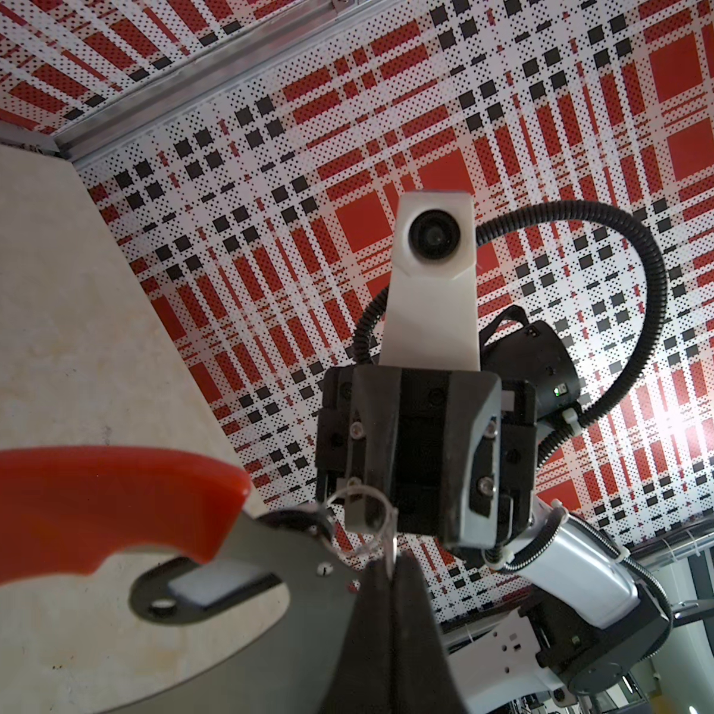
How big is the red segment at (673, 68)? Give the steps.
Actual size ≈ 7.2 cm
Edge pixels: (652, 73), (699, 63)
Size in the image = √((699 - 652)² + (73 - 63)²) = 48 px
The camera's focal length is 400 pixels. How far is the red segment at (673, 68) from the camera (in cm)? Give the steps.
Distance = focal length · actual size / size in the image = 400 · 7.2 / 48 = 60.0 cm
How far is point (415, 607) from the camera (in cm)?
7.5
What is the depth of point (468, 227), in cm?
16.7
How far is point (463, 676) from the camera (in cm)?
43.7
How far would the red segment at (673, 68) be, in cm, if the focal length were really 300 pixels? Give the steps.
Distance = focal length · actual size / size in the image = 300 · 7.2 / 48 = 45.0 cm
